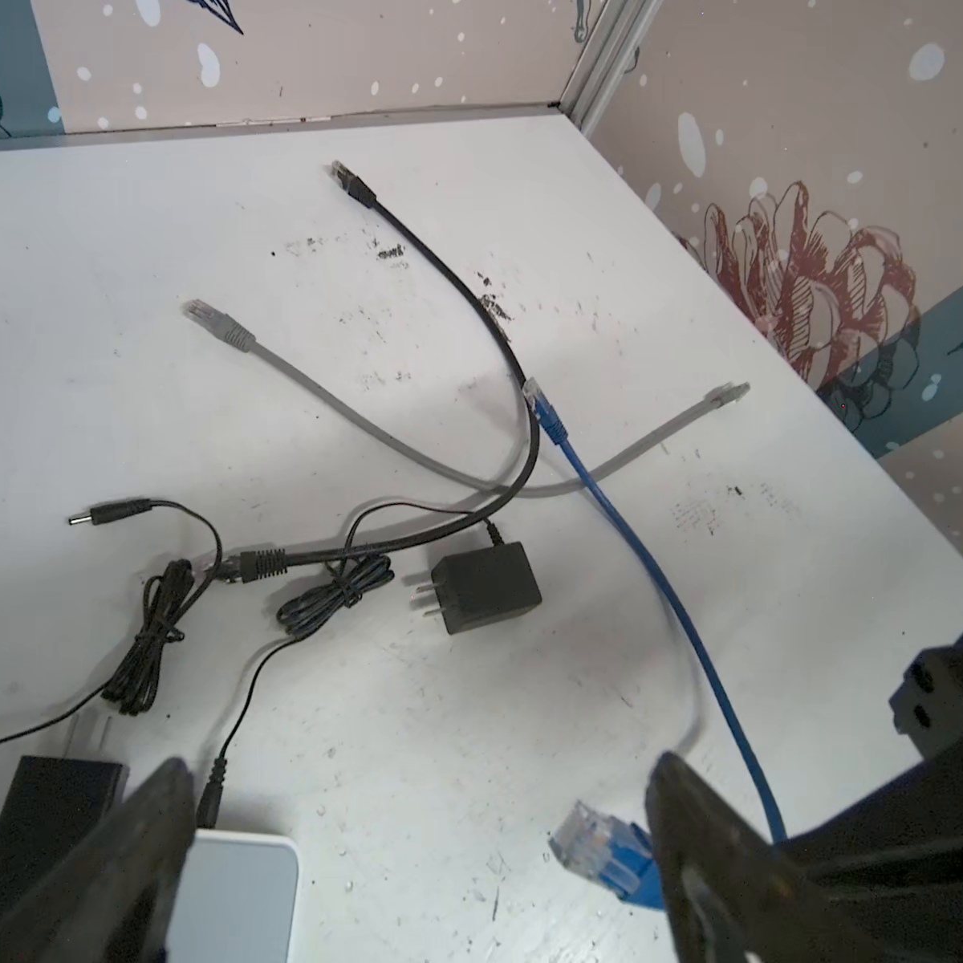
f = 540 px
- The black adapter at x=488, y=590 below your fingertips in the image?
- no
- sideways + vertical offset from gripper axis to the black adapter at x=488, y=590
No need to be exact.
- 40 mm right, 93 mm down
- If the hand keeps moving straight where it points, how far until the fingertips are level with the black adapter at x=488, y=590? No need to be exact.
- approximately 167 mm
